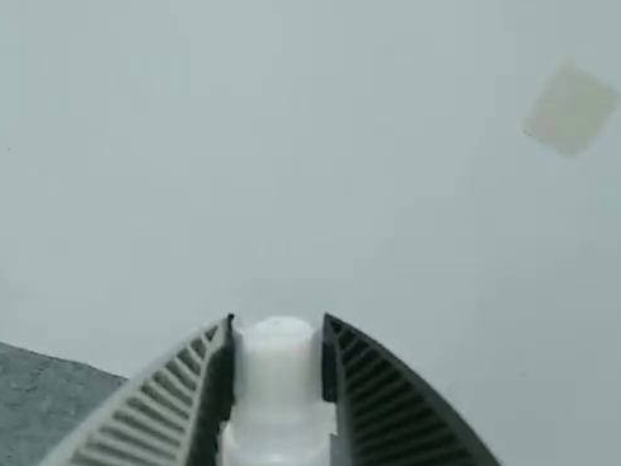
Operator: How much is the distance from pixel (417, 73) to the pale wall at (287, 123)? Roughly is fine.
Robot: roughly 10 cm
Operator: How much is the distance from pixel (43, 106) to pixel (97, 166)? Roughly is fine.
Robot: roughly 6 cm
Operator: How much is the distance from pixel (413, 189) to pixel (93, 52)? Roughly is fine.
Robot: roughly 26 cm
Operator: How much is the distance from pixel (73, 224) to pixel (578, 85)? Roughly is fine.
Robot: roughly 41 cm
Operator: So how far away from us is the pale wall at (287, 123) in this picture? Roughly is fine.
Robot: Somewhere near 44 cm.
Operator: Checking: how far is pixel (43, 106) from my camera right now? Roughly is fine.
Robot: Approximately 44 cm.
